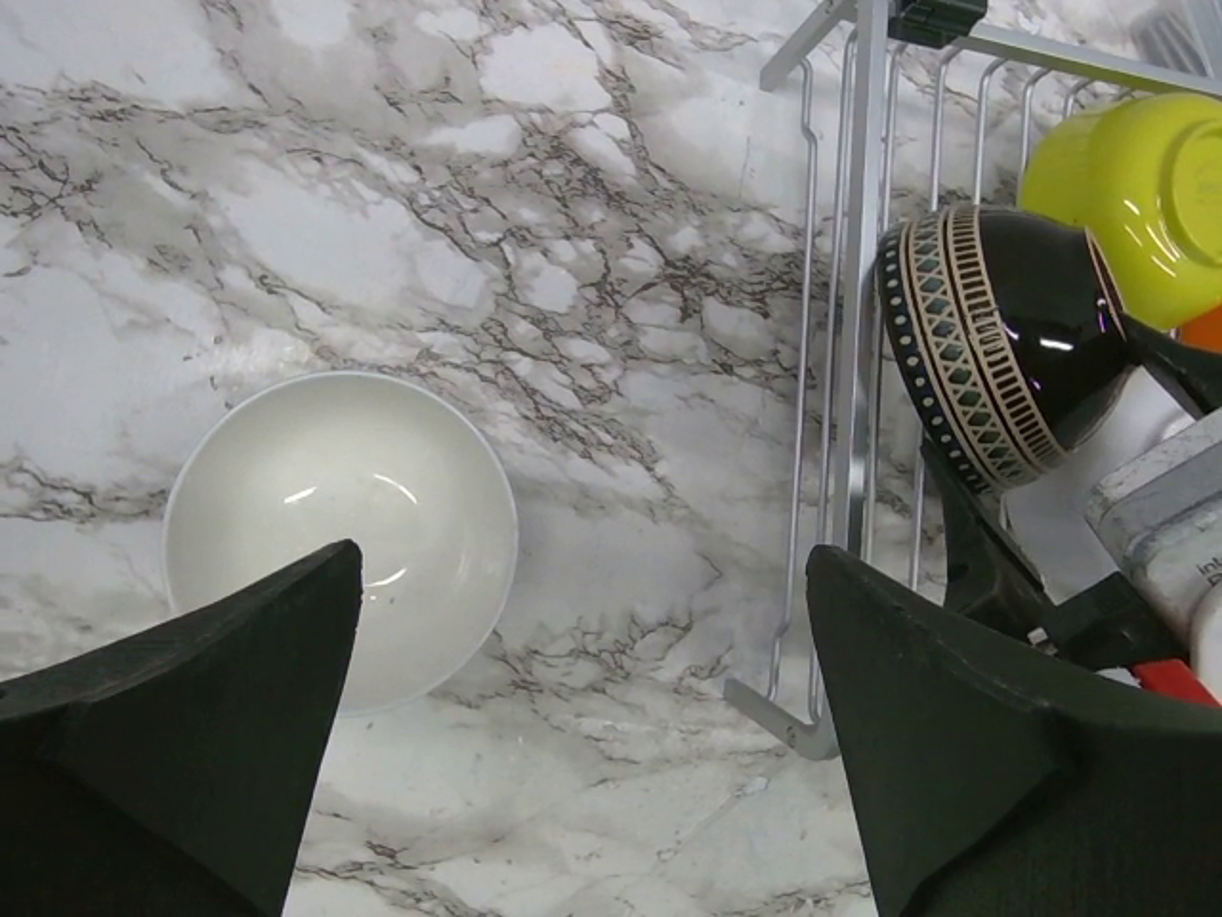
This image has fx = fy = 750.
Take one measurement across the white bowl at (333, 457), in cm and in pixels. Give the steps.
Real span ≈ 12.3 cm
Edge pixels: (203, 442), (497, 620)
Span in pixels = sqrt((497 - 203)^2 + (620 - 442)^2) = 344 px
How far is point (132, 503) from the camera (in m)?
0.297
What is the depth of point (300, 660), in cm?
12.0
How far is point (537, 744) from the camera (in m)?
0.339
